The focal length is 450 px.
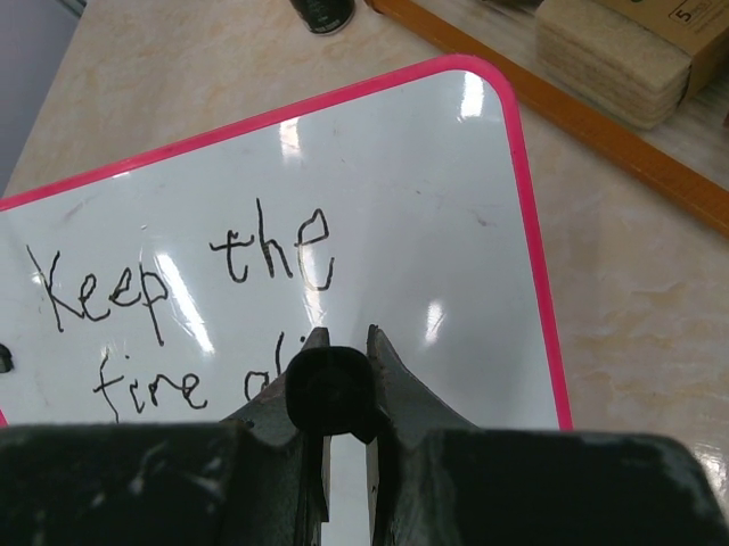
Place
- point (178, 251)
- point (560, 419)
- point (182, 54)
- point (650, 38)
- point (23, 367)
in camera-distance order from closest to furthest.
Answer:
point (560, 419)
point (178, 251)
point (650, 38)
point (23, 367)
point (182, 54)

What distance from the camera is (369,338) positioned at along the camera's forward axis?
13.4 cm

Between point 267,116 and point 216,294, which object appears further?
point 216,294

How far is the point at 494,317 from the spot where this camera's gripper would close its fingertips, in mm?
72

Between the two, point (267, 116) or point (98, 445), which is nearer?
point (98, 445)

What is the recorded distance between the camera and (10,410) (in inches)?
11.23

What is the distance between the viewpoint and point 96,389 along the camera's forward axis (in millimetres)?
265

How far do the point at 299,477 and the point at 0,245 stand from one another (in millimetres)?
277

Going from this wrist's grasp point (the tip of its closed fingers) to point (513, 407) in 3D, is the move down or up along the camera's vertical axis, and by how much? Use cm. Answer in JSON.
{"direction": "down", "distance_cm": 3.7}

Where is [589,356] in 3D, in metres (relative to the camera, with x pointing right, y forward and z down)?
(0.140, 0.275, 0.050)

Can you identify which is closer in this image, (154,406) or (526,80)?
(154,406)

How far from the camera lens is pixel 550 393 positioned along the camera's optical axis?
188mm

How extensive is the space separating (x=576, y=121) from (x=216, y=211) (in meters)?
0.243

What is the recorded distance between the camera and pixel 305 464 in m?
0.070

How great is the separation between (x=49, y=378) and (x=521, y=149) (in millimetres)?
295

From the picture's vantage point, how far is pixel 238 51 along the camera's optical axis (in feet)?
1.695

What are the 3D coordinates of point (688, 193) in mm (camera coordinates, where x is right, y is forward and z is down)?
(191, 259, -49)

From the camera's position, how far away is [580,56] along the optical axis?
0.279 metres

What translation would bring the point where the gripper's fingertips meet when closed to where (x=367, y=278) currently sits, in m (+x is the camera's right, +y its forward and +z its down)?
(0.005, 0.053, -0.020)

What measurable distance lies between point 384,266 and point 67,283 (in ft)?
0.598

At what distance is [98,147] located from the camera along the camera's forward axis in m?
0.580

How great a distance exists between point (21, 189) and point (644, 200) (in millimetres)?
760

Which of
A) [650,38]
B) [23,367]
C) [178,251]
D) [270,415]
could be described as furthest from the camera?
[23,367]

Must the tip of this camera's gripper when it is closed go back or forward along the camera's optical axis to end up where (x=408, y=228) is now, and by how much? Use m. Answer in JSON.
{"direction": "forward", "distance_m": 0.042}

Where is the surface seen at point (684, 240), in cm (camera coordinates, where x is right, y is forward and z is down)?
(19.7, 27.2, -2.2)

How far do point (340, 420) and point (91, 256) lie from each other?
0.703 ft

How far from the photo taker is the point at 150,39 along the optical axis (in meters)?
0.609
